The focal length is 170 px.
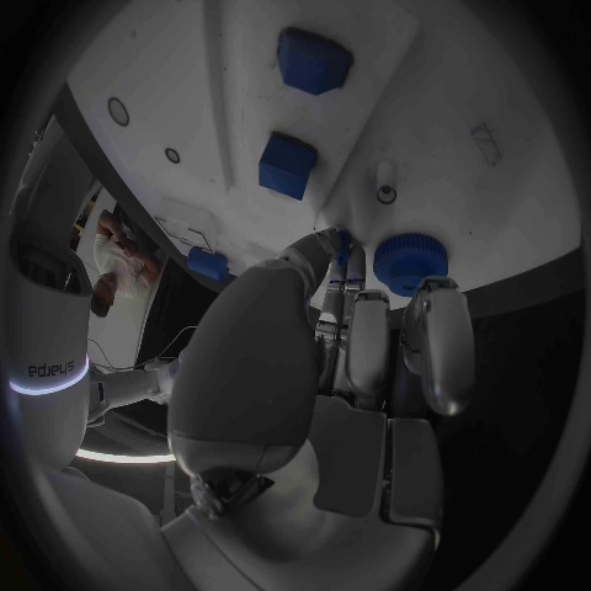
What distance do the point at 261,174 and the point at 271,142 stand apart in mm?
13

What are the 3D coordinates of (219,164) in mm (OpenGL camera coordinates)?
(-49, 67, -88)

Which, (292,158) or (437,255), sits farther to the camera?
(437,255)

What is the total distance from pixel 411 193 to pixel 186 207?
19.0 cm

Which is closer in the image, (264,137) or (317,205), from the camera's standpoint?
(264,137)

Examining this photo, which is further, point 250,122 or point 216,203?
point 216,203

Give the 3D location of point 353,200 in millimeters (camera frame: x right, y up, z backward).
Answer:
(34, 48, -95)

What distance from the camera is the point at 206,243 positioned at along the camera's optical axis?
166 mm

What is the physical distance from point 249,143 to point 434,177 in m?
0.095

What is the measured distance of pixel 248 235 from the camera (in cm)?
16.5

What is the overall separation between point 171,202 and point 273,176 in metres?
0.147

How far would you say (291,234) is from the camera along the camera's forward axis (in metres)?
0.141

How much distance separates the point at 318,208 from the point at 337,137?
0.045 meters

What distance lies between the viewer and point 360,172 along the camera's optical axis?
0.078 m

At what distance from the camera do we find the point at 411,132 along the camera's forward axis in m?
0.050

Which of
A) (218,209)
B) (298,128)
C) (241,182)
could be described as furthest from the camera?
(218,209)

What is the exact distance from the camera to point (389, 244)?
0.111 m

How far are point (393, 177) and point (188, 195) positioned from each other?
0.156 meters

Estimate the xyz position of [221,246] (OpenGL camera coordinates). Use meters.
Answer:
(-0.103, 0.053, -0.209)

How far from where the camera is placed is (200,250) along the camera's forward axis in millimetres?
225

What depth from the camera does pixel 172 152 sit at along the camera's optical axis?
0.079 meters

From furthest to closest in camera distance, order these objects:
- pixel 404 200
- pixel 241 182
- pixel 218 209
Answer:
1. pixel 218 209
2. pixel 241 182
3. pixel 404 200

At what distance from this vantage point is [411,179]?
0.068 metres
